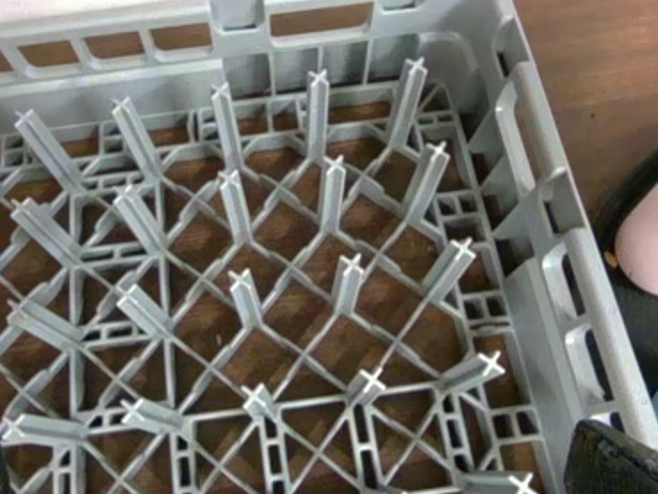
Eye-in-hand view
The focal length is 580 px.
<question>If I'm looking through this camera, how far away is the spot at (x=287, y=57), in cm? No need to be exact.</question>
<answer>37 centimeters</answer>
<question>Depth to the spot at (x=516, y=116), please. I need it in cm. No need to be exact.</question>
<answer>35 centimeters</answer>
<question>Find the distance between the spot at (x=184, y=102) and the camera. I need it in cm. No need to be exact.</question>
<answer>39 centimeters</answer>
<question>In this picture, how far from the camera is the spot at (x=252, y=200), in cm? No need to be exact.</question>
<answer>38 centimeters</answer>
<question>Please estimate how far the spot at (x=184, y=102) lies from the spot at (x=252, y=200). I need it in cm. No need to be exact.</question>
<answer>8 centimeters</answer>
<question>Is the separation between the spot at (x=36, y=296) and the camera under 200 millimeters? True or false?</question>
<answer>false</answer>
